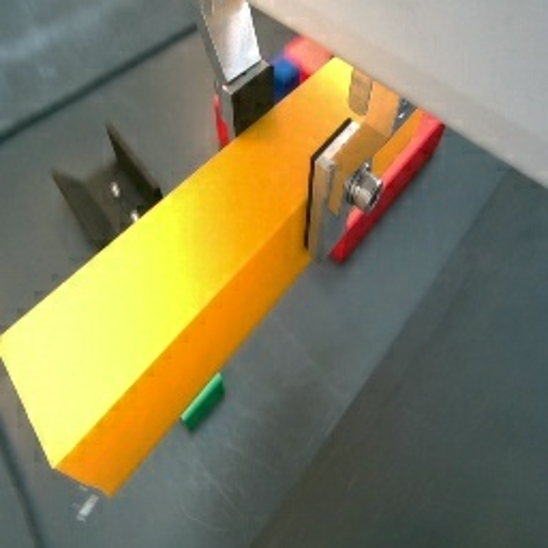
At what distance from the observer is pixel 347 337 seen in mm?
364

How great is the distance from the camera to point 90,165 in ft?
1.541

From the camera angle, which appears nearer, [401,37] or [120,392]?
[401,37]

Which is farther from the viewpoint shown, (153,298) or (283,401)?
(283,401)

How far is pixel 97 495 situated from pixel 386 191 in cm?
38.3

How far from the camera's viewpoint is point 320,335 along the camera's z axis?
36.5cm

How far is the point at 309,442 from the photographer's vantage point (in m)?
0.317

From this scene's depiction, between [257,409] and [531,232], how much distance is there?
31.6 cm

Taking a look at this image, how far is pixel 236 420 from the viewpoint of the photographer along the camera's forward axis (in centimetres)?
32.5

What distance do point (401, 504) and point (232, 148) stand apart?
204mm

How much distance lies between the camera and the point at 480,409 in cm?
24.0

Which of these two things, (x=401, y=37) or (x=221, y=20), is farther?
(x=221, y=20)

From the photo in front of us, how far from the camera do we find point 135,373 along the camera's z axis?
10.0 cm

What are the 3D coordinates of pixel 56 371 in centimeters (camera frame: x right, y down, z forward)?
(-6.3, 2.2, 9.9)

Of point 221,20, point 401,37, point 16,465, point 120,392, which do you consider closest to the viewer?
point 401,37

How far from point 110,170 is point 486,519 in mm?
483

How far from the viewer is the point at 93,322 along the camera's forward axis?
0.107 m

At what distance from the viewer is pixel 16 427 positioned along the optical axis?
31.9 centimetres

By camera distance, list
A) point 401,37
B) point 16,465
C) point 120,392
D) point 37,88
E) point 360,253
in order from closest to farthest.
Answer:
point 401,37, point 120,392, point 16,465, point 360,253, point 37,88

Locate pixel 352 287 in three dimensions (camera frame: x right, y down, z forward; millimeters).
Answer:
(98, 12, 391)

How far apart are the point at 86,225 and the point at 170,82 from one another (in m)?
0.270

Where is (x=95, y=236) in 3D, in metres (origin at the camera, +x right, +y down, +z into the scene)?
(-0.194, -0.031, 0.373)

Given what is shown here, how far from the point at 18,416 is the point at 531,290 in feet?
1.596
